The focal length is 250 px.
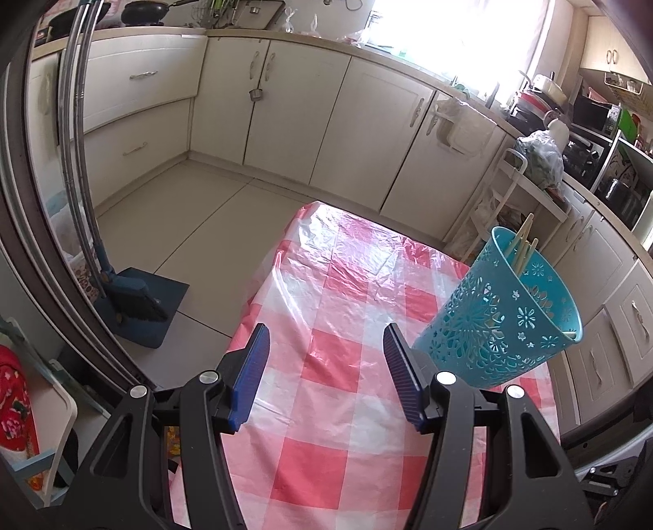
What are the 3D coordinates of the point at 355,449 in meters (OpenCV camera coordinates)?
(0.026, 0.156, 0.169)

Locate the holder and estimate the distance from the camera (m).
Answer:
(502, 314), 0.147 m

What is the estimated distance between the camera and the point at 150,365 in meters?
0.50

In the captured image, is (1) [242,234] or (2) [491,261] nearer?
(2) [491,261]

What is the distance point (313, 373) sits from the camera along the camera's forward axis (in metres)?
0.21

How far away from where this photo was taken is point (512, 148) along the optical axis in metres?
0.79

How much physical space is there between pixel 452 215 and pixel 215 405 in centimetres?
126.4

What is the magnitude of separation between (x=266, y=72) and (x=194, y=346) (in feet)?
3.65

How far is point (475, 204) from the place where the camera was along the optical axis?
970 millimetres

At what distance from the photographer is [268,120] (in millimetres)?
1014

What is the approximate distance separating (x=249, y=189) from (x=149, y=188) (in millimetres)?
526

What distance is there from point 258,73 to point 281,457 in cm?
126.3

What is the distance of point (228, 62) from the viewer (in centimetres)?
82.5

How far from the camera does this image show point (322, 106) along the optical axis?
93.2cm

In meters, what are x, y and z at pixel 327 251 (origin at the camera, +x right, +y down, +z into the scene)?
(0.003, -0.017, 0.334)

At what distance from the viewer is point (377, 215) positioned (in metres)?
1.23

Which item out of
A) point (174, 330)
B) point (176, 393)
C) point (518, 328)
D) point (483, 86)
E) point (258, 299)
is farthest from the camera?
point (483, 86)

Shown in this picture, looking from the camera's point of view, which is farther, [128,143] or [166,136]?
[166,136]
